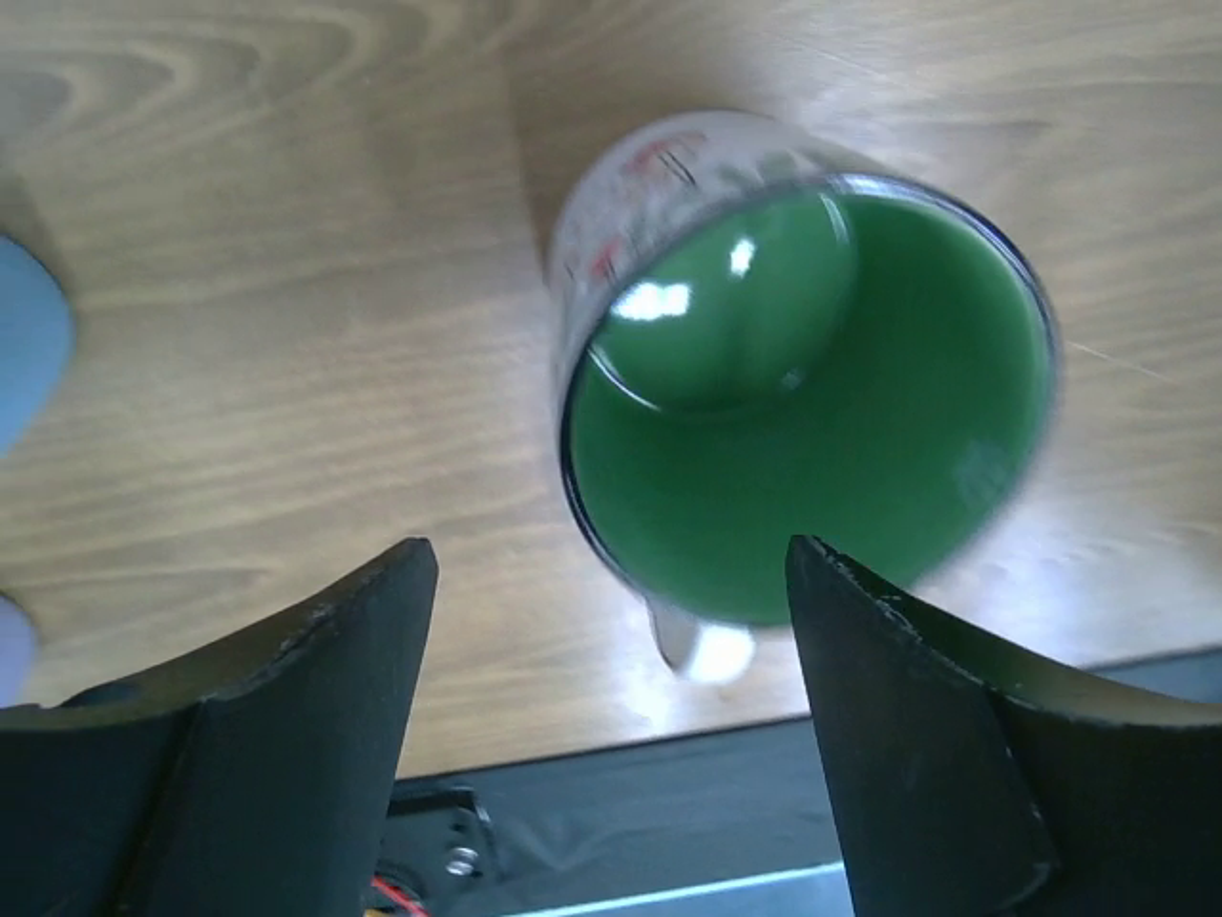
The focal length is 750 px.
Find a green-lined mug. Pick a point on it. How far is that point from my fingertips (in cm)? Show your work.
Where the fingertips would meet: pixel (605, 546), depth ≈ 14.9 cm
Green-lined mug: pixel (808, 348), depth ≈ 24.4 cm
Forward = object depth − fingertip depth = 24.4 − 14.9 = 9.5 cm
Right of the fingertips ≈ 6.6 cm
Down from the fingertips ≈ -5.4 cm
Total distance = √(forward² + right² + down²) = √(9.5² + 6.6² + (-5.4)²) = 12.8 cm
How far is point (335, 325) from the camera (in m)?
0.24
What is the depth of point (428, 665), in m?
0.31
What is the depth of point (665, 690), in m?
0.33
